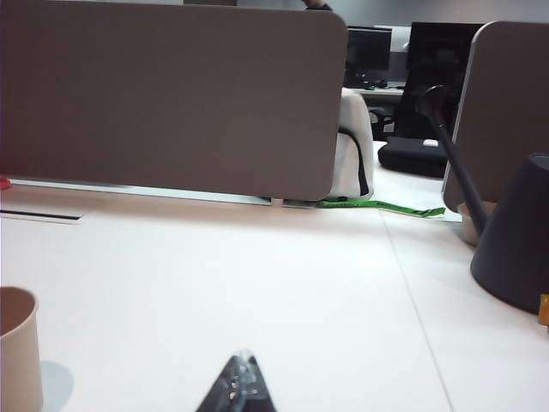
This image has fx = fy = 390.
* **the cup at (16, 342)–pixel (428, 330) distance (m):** 0.385
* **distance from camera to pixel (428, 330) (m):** 0.432
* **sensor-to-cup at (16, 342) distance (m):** 0.268
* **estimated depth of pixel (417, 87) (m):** 3.269
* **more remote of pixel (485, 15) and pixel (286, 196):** pixel (485, 15)
